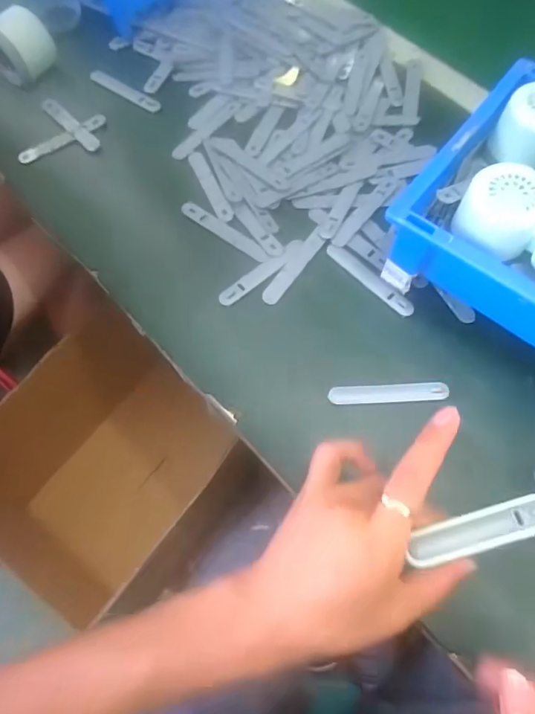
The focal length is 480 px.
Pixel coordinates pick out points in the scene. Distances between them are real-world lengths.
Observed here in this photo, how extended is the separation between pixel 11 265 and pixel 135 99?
0.961 ft

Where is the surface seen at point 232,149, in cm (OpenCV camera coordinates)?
(-3.4, -20.1, 46.6)

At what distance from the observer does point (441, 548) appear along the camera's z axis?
0.30 metres

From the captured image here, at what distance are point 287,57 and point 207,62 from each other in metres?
0.08

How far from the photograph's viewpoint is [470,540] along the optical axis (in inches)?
12.02

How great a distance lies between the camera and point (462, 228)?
0.35 meters

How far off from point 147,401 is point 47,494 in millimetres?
207

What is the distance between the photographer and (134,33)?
53.1 centimetres

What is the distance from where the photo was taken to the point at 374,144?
1.532ft

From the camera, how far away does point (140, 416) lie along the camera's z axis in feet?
2.55

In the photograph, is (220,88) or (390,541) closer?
(390,541)

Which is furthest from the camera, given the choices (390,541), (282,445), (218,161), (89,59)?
(89,59)

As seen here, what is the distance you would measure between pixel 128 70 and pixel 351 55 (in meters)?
0.24

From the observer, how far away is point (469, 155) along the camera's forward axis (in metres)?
0.39

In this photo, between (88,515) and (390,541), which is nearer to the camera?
(390,541)

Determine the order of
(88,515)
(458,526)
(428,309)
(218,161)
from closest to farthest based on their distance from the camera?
(458,526), (428,309), (218,161), (88,515)

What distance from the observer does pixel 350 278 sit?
1.366ft

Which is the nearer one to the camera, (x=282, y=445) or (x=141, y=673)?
(x=141, y=673)

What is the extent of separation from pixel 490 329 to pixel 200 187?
289 millimetres

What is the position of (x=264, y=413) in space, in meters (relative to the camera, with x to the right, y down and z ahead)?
(-0.003, 0.044, 0.373)

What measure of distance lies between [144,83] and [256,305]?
0.29 meters

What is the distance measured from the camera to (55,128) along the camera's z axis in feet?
1.58

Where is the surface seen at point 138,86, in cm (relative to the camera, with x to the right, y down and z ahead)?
(-13.6, -28.5, 50.5)
